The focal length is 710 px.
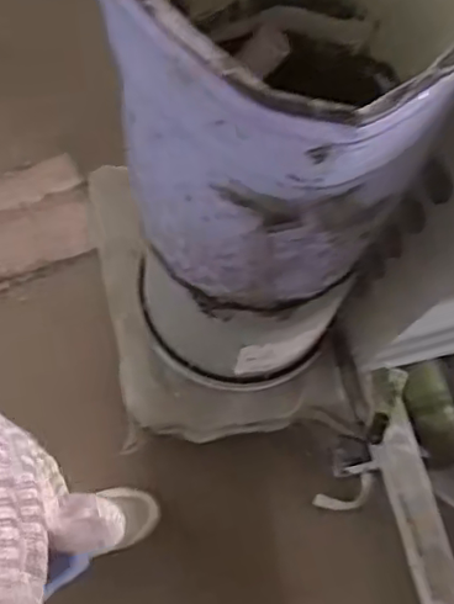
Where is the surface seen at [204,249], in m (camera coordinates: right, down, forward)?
(-0.024, -0.049, 0.676)

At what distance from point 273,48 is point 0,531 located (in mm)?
717

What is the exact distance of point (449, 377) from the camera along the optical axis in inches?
49.93

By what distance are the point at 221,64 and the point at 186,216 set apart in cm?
21.8

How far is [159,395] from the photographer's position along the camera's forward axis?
1.16 meters

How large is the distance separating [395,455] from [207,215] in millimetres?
687

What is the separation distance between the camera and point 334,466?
1278 millimetres

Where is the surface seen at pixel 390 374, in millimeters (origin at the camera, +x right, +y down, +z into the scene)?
(262, 120, 1207)

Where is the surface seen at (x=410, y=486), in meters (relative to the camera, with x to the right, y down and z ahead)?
(0.276, 0.285, 1.132)

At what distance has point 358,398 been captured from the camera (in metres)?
1.23

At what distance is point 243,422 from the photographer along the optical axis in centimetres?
116.9

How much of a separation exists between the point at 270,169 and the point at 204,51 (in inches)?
3.69

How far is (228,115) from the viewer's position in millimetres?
481

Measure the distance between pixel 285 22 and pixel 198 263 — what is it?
0.27 m

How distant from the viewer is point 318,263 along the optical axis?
0.69 metres

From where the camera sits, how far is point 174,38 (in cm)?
46.0

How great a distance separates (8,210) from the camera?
138.0 cm

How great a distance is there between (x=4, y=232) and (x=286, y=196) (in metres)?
0.98
